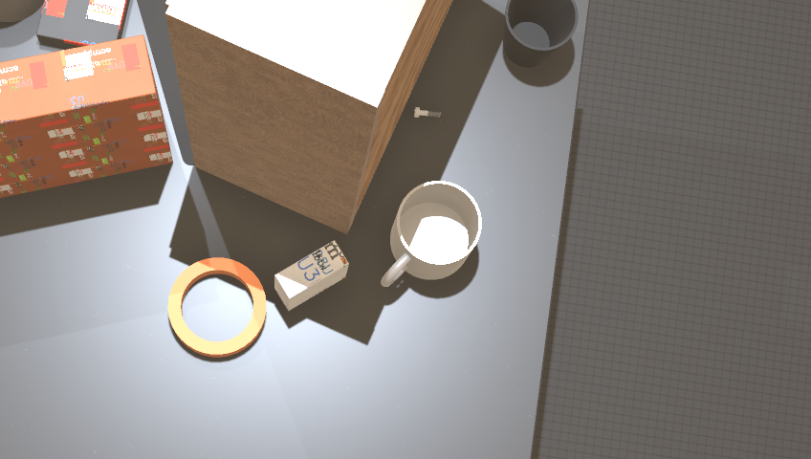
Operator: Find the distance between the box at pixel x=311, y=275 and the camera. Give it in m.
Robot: The z-distance from the camera to the box at pixel x=311, y=275 is 1.73 m.
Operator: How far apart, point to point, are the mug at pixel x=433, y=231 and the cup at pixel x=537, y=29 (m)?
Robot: Taking depth into account, the mug at pixel x=433, y=231 and the cup at pixel x=537, y=29 are 0.26 m apart.
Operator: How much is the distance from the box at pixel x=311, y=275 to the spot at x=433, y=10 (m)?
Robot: The Euclidean distance from the box at pixel x=311, y=275 to the spot at x=433, y=10 measures 0.31 m.
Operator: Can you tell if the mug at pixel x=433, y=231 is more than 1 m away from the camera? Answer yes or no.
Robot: Yes
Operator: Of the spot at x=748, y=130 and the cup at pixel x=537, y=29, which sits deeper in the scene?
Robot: Between the cup at pixel x=537, y=29 and the spot at x=748, y=130, the one that lies farther from the camera is the spot at x=748, y=130.
